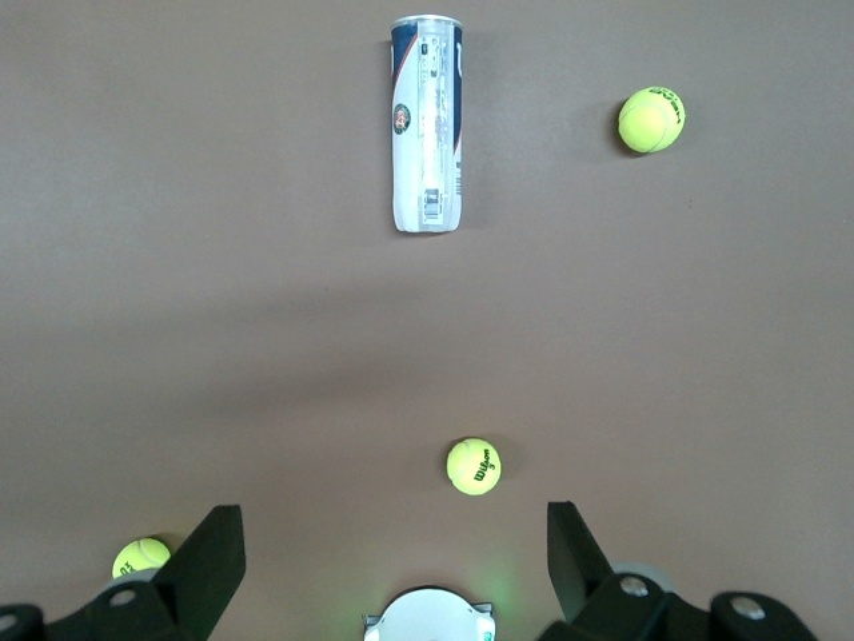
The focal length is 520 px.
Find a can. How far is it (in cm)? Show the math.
Pixel: (424, 40)
Opposite edges: (391, 123), (461, 123)
Size in the image = 461 - 391 = 70 px
Real size ≈ 7.2 cm
Distance = focal length · real size / size in the image = 520 · 7.2 / 70 = 53.5 cm
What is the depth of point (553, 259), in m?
0.633
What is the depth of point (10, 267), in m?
0.626
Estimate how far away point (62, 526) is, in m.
0.712
